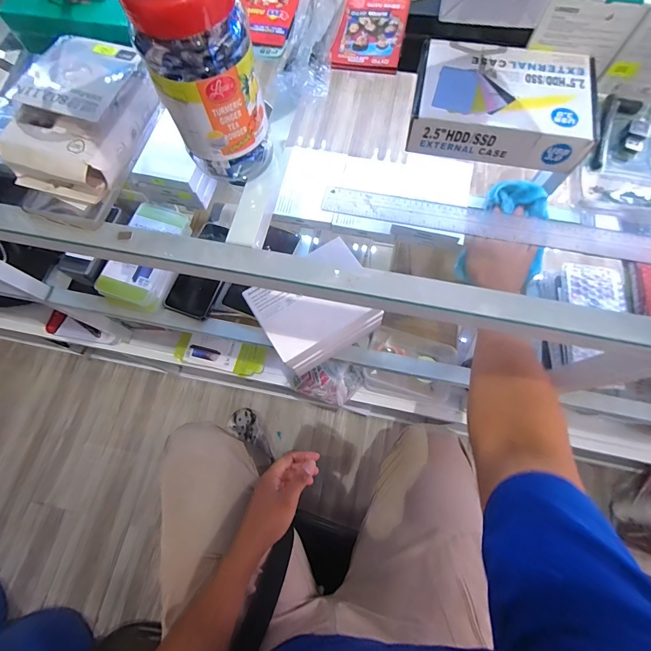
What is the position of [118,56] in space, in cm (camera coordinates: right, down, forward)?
(-19.2, -25.0, 31.2)

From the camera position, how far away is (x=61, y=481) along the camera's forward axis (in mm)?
932

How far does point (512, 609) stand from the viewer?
196 millimetres

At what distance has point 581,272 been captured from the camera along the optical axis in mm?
493

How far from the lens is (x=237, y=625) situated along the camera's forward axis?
0.40m

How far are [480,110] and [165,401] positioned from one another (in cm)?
105.5

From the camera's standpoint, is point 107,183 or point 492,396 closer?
point 107,183

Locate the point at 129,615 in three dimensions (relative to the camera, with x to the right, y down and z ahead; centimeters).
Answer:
(-48.3, 71.6, 82.8)

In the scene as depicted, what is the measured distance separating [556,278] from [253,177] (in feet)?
1.52

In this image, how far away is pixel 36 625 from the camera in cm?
80.2

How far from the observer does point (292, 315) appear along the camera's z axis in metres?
0.42

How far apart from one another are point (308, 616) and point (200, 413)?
0.70m

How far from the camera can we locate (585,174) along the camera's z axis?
0.29 meters

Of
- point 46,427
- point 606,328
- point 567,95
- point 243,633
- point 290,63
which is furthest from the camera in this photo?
point 46,427

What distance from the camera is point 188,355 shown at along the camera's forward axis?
0.73m

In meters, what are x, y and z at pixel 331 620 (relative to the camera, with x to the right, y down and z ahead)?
(0.007, 0.376, 0.428)

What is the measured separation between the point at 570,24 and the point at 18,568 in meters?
1.43

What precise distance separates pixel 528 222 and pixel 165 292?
0.50 metres

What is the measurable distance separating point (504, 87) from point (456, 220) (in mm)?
124

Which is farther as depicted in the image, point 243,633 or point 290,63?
point 243,633

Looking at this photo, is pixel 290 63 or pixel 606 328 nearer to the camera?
pixel 606 328

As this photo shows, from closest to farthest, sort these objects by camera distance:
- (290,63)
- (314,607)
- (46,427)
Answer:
(290,63) → (314,607) → (46,427)

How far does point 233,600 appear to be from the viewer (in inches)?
15.38
